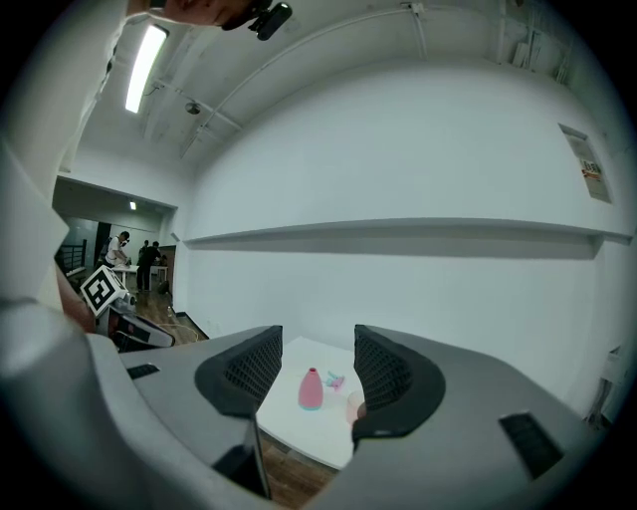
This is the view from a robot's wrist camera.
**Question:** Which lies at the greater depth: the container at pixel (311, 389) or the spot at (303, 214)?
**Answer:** the spot at (303, 214)

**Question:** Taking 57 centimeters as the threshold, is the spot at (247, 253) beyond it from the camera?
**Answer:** yes

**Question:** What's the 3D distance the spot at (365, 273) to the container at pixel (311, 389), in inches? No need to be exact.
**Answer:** 24 inches

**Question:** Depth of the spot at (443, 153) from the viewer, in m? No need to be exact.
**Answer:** 0.53 meters

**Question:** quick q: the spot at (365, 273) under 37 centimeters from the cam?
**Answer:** no

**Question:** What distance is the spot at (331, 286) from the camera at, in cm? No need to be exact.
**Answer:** 91 centimeters

